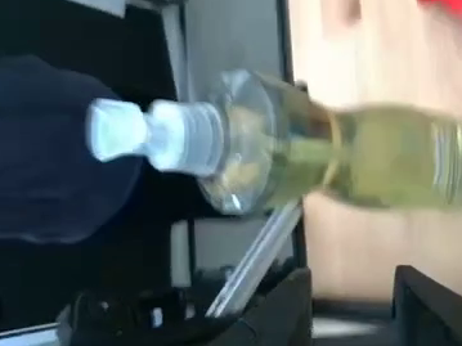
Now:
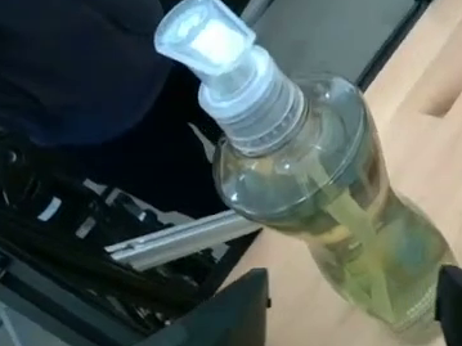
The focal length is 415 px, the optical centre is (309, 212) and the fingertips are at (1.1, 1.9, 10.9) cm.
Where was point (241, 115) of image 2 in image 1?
[184, 155]
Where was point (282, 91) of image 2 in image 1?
[197, 119]
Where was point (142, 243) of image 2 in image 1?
[228, 290]
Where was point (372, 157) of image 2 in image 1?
[297, 103]
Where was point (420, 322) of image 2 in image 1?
[454, 186]
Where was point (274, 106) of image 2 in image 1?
[199, 132]
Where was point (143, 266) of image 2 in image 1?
[241, 305]
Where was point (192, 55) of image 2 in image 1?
[120, 147]
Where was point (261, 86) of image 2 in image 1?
[180, 128]
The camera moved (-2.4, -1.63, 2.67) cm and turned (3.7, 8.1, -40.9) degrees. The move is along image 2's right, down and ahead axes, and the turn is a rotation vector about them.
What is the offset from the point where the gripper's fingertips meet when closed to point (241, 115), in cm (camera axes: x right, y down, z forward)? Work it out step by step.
Same point in image 1: (184, 155)
Lens distortion: small
Without the rotation = (184, 155) rotated by (-3.7, -8.1, 40.9) degrees = (186, 88)
Disparity in x = 186 - 241 = -55 px
Pixels from centre = 186 - 309 = -123 px
Depth = (focal length * move right - pixels from centre * move ahead) / disparity = (415 * (-2.4) - (-123) * 2.67) / (-55) = (-996 - (-328.41)) / (-55) = -667.59 / (-55) = 12.1 cm
Right of the camera = (x - centre x) * depth / focal length = (241 - 309) * 12.1 / 415 = -2.0 cm
Down from the camera = (y - centre y) * depth / focal length = (115 - 212) * 12.1 / 415 = -2.8 cm
From the fingertips = (right, down, depth) - fingertips = (-2.0, -2.8, 12.1) - (1.1, 1.9, 10.9) = (-3.1, -4.7, 1.2) cm
Between the fingers? no
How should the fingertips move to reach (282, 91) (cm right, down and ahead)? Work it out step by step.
Same point in image 1: (197, 119)
Lens distortion: small
Without the rotation = (197, 119) rotated by (-3.7, -8.1, 40.9) degrees = (221, 70)
Disparity in x = 221 - 282 = -61 px
Pixels from centre = 221 - 309 = -88 px
Depth = (focal length * move right - pixels from centre * move ahead) / disparity = (415 * (-2.4) - (-88) * 2.67) / (-61) = (-996 - (-234.96)) / (-61) = -761.04 / (-61) = 12.5 cm
Right of the camera = (x - centre x) * depth / focal length = (282 - 309) * 12.5 / 415 = -0.8 cm
Down from the camera = (y - centre y) * depth / focal length = (91 - 212) * 12.5 / 415 = -3.6 cm
From the fingertips = (right, down, depth) - fingertips = (-0.8, -3.6, 12.5) - (1.1, 1.9, 10.9) = (-1.9, -5.5, 1.6) cm
Between the fingers? no
